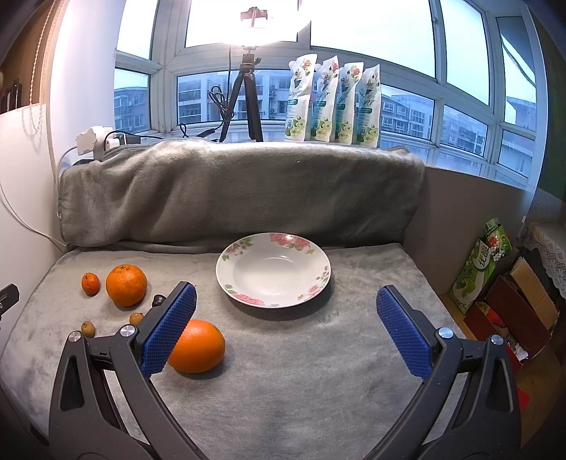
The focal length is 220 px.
Tell me the distance between point x=418, y=149 and the blanket-draped ledge at x=230, y=191.
128.8 centimetres or so.

How far is the smooth orange at x=198, y=345 from me, looking through this camera?
Approximately 18.6 centimetres.

Point to a tripod, then give the depth in centimetres.
x=253, y=106, 39.0 centimetres

So how far is point x=301, y=79 from point x=445, y=132?
Roughly 124.2 centimetres in a straight line.

